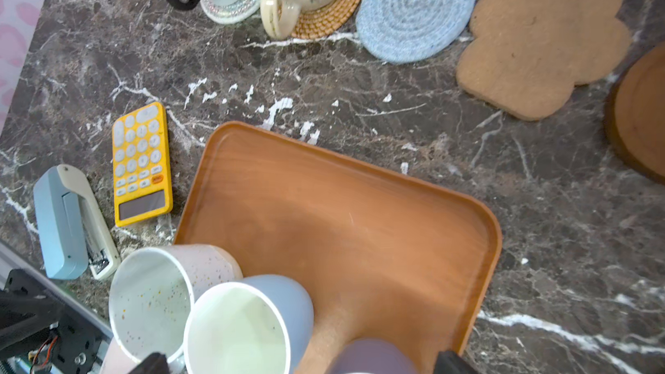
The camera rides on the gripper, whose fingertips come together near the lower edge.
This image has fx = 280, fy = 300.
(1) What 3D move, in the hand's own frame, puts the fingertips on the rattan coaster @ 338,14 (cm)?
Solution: Right: 4.5 centimetres, then up: 12.9 centimetres, then forward: 28.8 centimetres
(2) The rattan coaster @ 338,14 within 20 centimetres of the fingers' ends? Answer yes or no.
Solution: No
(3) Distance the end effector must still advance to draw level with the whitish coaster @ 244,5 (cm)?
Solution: 33.5 centimetres
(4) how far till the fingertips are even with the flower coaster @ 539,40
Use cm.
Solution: 20.6 centimetres
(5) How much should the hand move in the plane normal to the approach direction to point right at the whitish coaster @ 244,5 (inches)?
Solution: Left: 2.4 inches, then up: 5.6 inches
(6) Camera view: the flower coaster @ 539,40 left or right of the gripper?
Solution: Right
